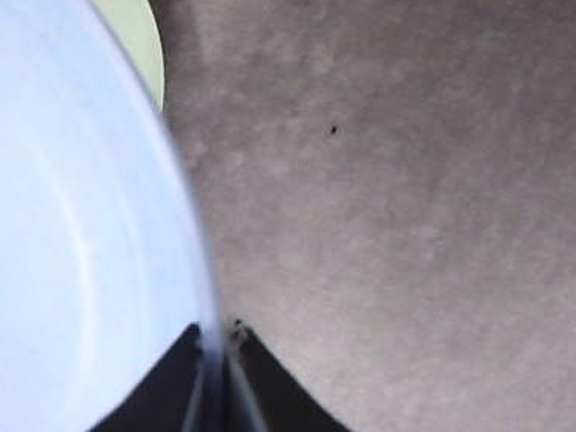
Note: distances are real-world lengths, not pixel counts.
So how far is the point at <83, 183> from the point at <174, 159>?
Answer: about 0.046 m
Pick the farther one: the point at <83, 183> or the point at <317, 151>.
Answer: the point at <317, 151>
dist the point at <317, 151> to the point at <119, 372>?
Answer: about 0.221 m
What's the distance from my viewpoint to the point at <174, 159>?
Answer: about 0.122 m
